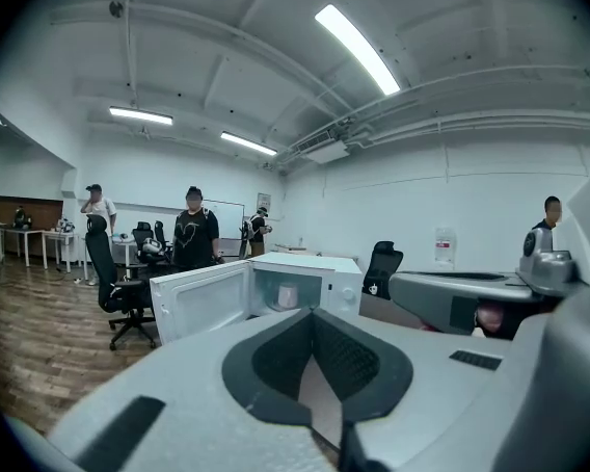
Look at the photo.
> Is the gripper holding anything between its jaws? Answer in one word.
No
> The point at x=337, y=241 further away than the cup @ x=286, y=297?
Yes
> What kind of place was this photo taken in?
It is a large indoor workspace with white walls, a wood-look floor and bright ceiling lights.
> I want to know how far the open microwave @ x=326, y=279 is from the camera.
The open microwave @ x=326, y=279 sits about 0.54 metres away.
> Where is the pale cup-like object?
It is inside the open white microwave.
